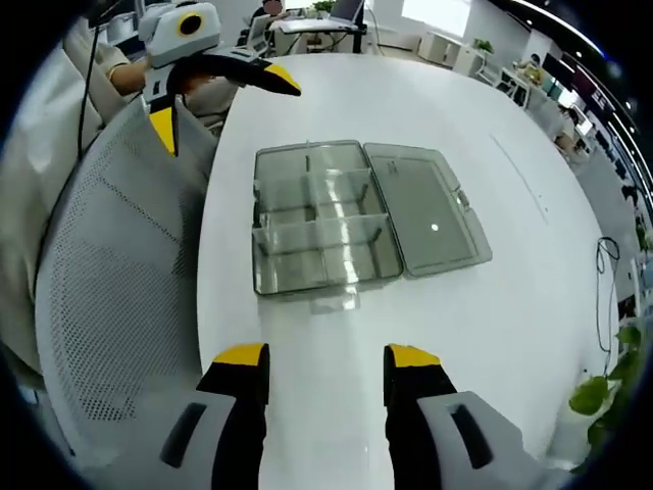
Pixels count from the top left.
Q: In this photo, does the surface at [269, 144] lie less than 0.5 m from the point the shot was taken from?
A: yes
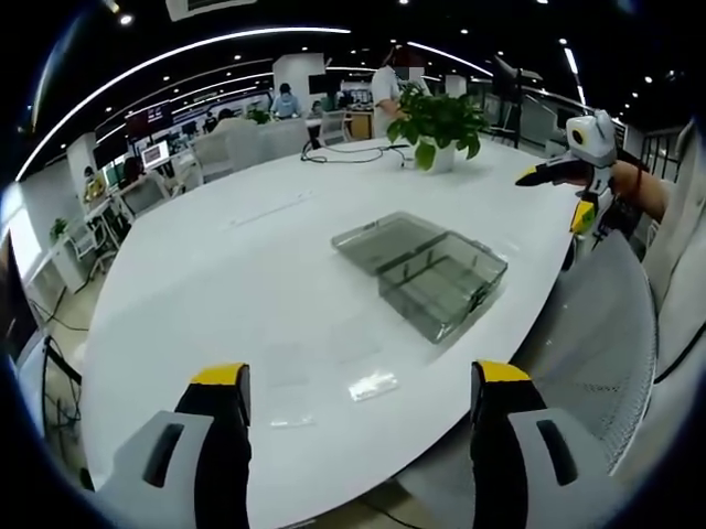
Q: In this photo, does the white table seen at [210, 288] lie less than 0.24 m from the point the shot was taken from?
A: no
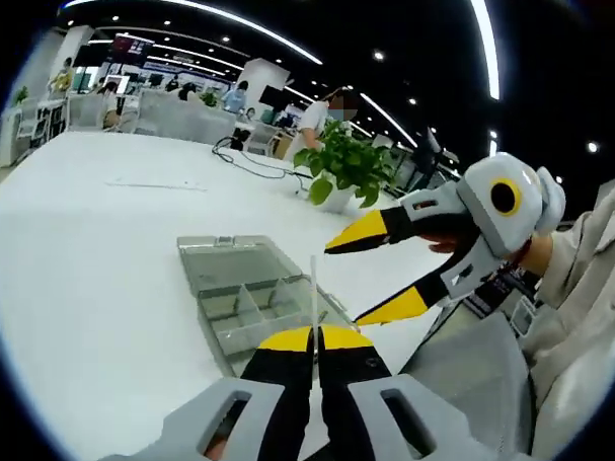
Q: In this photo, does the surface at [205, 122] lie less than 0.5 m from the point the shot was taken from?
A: no
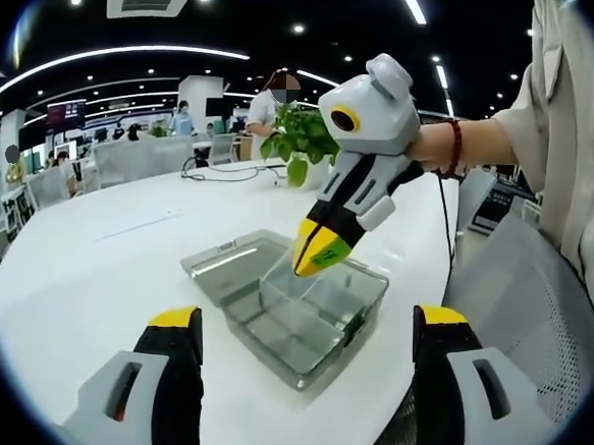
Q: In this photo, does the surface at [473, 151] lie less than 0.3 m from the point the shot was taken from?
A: yes
